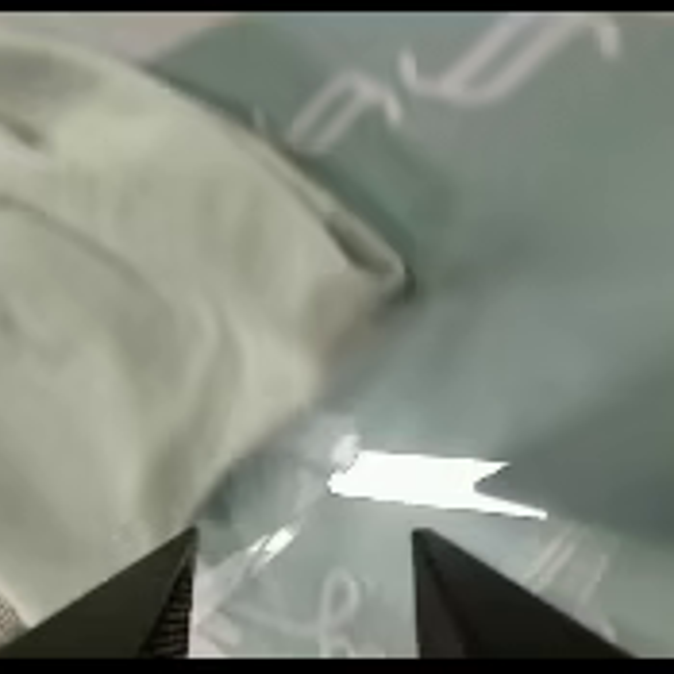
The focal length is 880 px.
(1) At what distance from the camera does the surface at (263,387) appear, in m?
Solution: 0.188
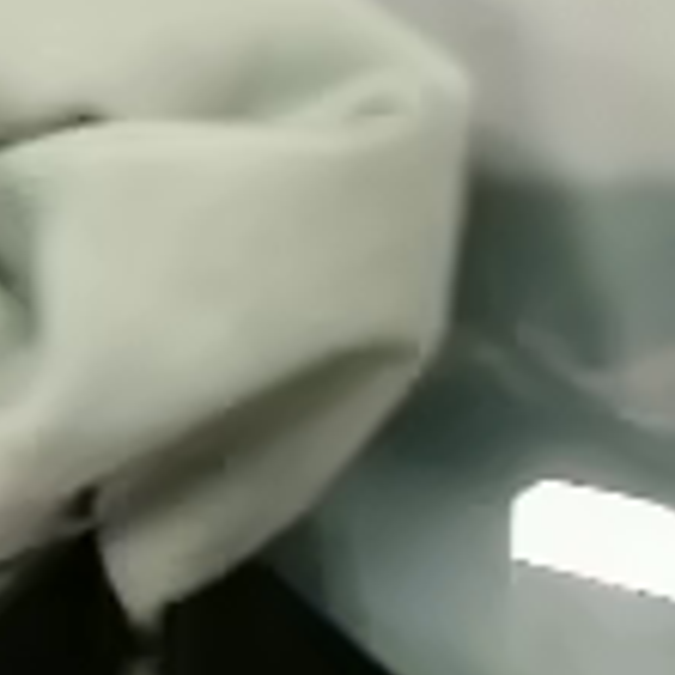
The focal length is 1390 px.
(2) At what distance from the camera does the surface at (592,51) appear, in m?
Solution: 0.119
